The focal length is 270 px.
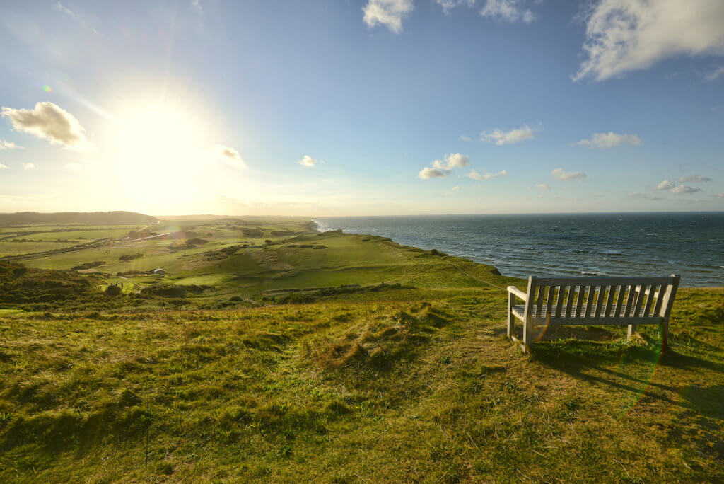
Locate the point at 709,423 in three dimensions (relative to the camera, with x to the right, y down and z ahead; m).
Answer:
(5.65, 2.95, 4.40)

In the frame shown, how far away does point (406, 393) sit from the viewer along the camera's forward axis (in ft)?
20.0

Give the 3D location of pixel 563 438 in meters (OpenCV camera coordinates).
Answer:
(3.24, 3.16, 4.36)

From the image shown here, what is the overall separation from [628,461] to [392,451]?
3336 millimetres

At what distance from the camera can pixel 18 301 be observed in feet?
80.0

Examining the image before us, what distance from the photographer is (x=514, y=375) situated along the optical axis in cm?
623

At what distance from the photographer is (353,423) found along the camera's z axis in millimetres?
5246

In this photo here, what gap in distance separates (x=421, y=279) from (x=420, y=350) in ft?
91.5

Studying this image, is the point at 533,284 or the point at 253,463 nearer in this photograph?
the point at 253,463

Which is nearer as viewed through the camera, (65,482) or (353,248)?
(65,482)

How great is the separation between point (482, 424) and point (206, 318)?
13844 mm

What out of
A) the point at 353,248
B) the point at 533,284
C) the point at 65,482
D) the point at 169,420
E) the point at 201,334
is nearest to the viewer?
the point at 65,482

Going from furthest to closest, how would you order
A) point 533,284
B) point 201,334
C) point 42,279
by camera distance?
point 42,279
point 201,334
point 533,284

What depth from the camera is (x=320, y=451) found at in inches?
180

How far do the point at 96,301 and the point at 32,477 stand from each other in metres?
32.7

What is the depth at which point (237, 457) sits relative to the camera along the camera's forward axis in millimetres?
4516

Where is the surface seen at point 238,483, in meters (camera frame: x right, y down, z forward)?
(-1.78, 3.48, 3.90)

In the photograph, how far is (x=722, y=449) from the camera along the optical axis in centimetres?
387

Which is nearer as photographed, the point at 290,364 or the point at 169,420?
the point at 169,420

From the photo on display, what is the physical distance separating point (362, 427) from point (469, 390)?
245 centimetres

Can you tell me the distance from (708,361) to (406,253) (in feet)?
152

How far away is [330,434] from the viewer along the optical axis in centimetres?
500

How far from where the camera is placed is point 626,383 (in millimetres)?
5680
